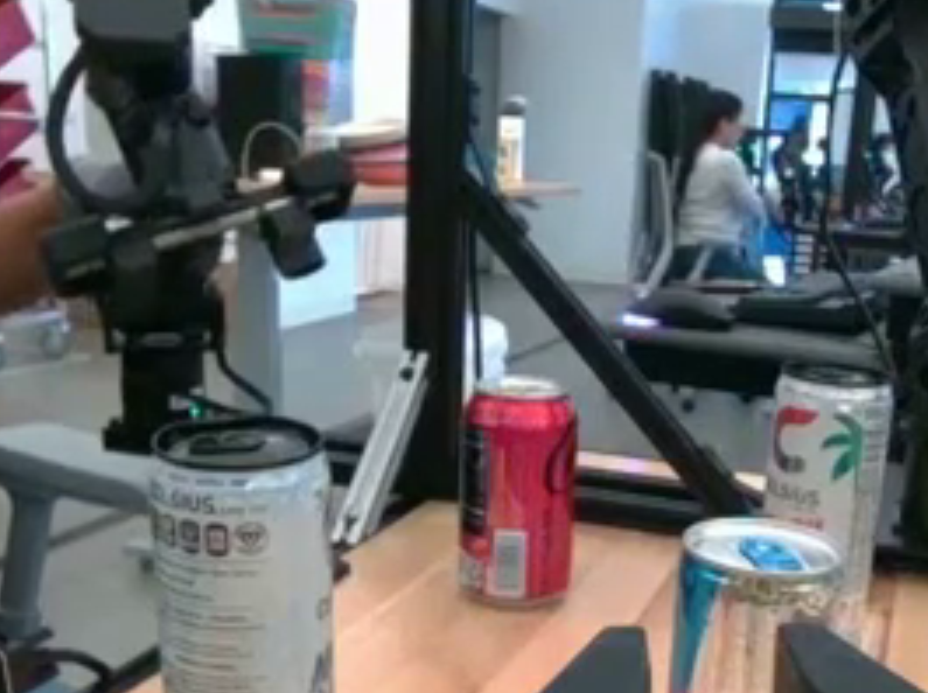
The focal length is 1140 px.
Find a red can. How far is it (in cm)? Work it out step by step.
Pixel: (520, 446)
Edges: (513, 604), (522, 377)
Span in pixels = sqrt((522 - 513)^2 + (604 - 377)^2) = 227 px
Real span ≈ 12.4 cm
Depth = focal length * real span / span in pixels = 1140 * 12.4 / 227 = 62.3 cm
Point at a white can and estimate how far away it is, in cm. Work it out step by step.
Pixel: (821, 477)
Edges: (764, 493), (879, 506)
Span in pixels = sqrt((879 - 764)^2 + (506 - 493)^2) = 116 px
Real span ≈ 5.6 cm
Depth = focal length * real span / span in pixels = 1140 * 5.6 / 116 = 55.0 cm
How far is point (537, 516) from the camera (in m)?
0.61
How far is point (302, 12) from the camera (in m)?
2.29
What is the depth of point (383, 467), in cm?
73.0
